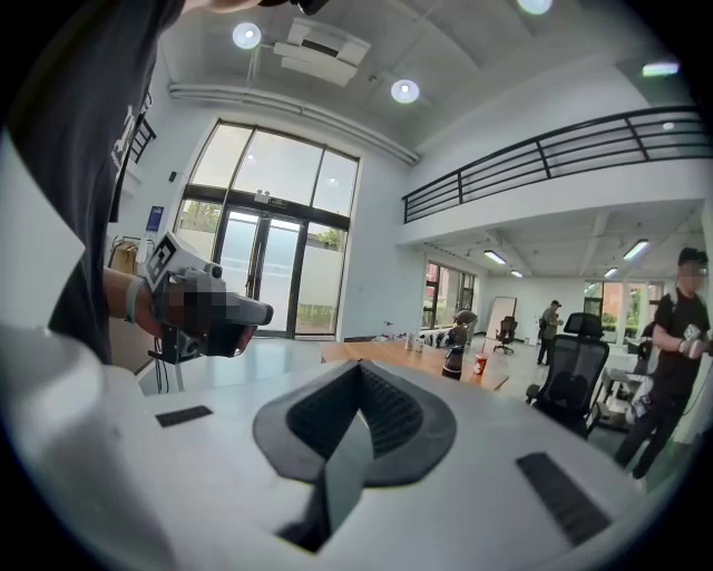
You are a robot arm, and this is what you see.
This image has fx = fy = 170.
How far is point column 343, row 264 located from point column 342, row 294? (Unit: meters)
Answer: about 0.68 m
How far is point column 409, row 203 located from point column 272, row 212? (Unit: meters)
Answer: about 3.22 m
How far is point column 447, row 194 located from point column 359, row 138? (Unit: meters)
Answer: about 2.42 m
